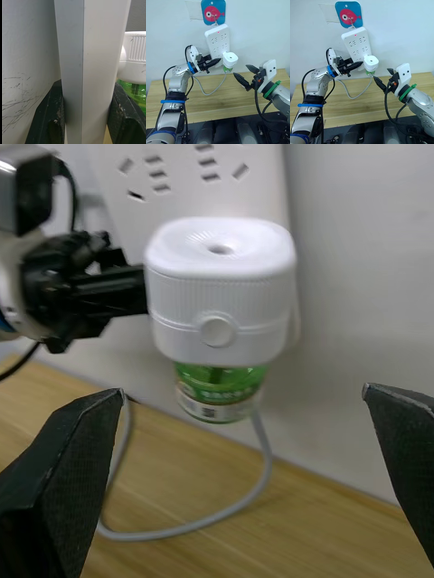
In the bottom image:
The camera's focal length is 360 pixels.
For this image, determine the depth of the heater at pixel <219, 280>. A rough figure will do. 0.11 m
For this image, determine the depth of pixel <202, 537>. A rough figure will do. 0.32 m
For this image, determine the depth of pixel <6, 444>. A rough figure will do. 0.46 m
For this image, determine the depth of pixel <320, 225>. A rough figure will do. 0.20 m
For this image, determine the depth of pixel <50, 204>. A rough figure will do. 0.19 m
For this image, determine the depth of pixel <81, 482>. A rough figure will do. 0.07 m
